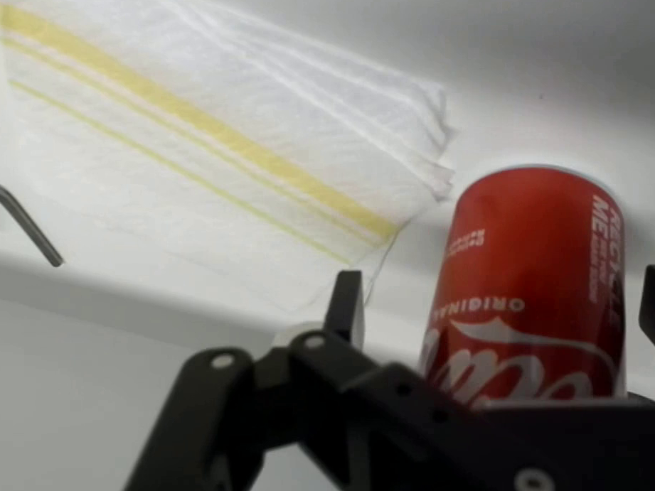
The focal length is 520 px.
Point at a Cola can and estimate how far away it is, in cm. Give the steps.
Pixel: (530, 256)
Opposite edges: (437, 287), (624, 286)
Size in the image = sqrt((624 - 437)^2 + (287 - 286)^2) = 187 px
Real size: about 5.4 cm
Distance = focal length * real size / size in the image = 520 * 5.4 / 187 = 15.0 cm
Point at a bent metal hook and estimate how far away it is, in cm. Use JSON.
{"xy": [8, 207], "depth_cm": 26.9}
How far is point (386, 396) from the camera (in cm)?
8.8
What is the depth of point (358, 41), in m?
0.144
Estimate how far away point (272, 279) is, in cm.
26.7
